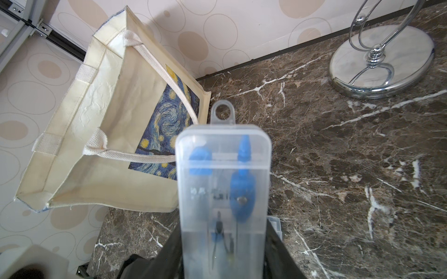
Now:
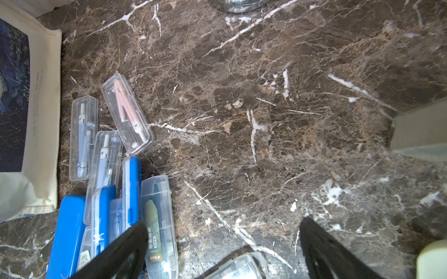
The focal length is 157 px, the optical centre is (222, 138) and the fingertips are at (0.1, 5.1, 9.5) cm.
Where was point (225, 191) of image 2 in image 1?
[335, 253]
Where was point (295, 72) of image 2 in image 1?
[429, 165]
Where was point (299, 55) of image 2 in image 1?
[437, 149]
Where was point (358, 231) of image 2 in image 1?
out of view
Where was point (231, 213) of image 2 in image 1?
[340, 276]
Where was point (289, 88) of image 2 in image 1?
[420, 179]
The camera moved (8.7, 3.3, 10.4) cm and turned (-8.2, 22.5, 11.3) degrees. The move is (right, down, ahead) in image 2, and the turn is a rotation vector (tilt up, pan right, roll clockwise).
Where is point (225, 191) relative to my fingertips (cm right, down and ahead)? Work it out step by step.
Match in image 1: (335, 253)
Lens distortion: small
Corrected for the turn = (335, 253) rotated by (8.2, -22.5, -11.3) degrees = (267, 193)
Shift in x = 267 - 225 = 42 px
Pixels from centre = 267 - 222 = 45 px
Depth = (focal length * move right - pixels from centre * move ahead) / shift = (157 * 8.7 - 45 * 10.4) / 42 = (1365.9 - 468) / 42 = 897.9 / 42 = 21.4 cm
Right of the camera ~ 0.4 cm
Down from the camera ~ 6.8 cm
From the fingertips = (right, down, depth) - fingertips = (0.4, 6.8, 21.4) - (0.1, 5.1, 9.5) = (0.3, 1.7, 11.9) cm
Between the fingers? no
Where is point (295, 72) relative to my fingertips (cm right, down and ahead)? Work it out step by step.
Match in image 1: (429, 165)
Lens distortion: small, but non-square pixels can throw off triangulation
Depth by eye ~ 21.7 cm
Right of the camera ~ 10.1 cm
Down from the camera ~ -8.5 cm
From the fingertips = (right, down, depth) - fingertips = (10.1, -8.5, 21.7) - (0.1, 5.1, 9.5) = (10.0, -13.6, 12.2) cm
Between the fingers? no
